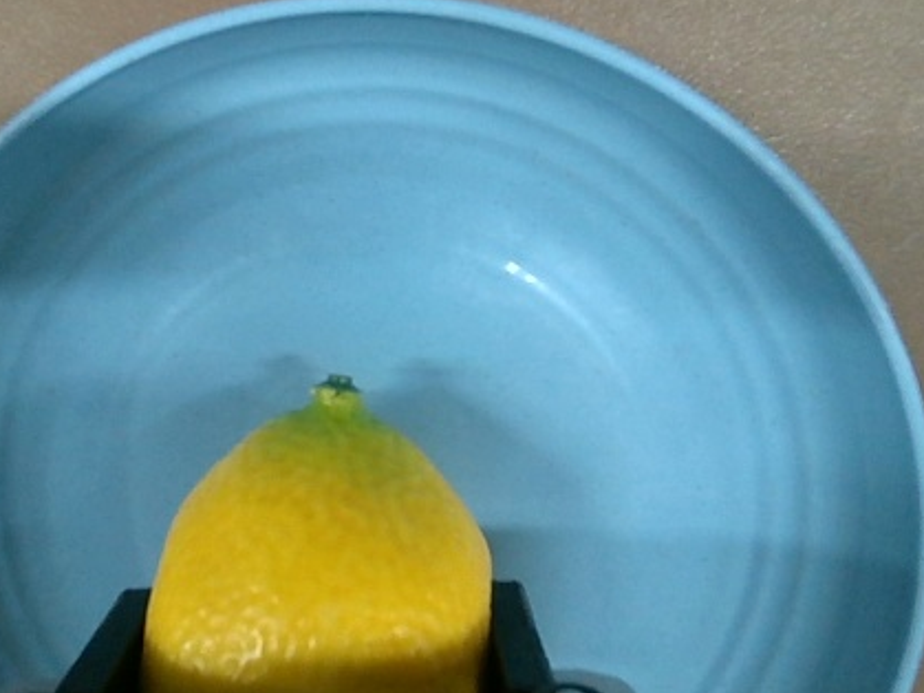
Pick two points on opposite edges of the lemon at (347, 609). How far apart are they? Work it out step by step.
Actual span: about 5.3 cm
Edges: (149, 601), (490, 615)
Apparent span = sqrt((490 - 149)^2 + (615 - 601)^2) = 341 px
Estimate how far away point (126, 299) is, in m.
0.166
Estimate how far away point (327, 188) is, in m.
0.160
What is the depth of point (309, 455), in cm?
13.8
